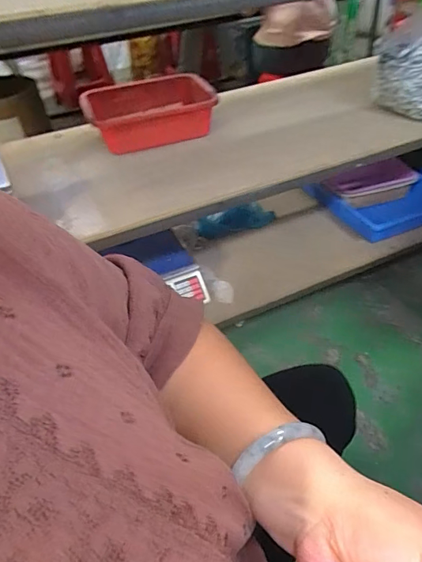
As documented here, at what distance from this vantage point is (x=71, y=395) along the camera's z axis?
0.170 m

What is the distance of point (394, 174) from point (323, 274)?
1.632 ft

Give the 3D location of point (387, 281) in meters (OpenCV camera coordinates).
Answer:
(0.635, 0.004, 1.507)

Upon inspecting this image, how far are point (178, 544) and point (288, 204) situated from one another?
4.719 feet

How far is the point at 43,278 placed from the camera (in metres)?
0.195

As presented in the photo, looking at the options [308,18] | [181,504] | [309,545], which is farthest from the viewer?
[308,18]

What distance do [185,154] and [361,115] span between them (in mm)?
504

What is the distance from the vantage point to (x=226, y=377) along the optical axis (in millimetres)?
287

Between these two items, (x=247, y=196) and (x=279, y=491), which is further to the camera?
(x=247, y=196)

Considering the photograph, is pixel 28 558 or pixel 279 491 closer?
pixel 28 558

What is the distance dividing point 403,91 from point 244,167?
0.464 metres

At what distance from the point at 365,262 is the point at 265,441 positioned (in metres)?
1.118

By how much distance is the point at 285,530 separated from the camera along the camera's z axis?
21.7 cm

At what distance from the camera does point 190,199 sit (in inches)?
38.62

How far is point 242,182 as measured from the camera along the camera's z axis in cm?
96.1

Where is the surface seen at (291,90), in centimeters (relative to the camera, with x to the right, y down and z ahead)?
(25.3, -58.8, 134.3)

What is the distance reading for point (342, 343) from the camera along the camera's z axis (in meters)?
1.301

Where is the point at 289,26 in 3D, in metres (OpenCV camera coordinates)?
(0.289, -0.929, 1.599)

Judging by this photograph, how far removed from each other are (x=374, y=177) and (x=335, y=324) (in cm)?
54.0

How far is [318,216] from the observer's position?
146.8cm

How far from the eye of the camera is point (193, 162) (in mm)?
1094

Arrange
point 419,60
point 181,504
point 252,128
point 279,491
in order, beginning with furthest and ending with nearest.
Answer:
point 252,128 → point 419,60 → point 279,491 → point 181,504
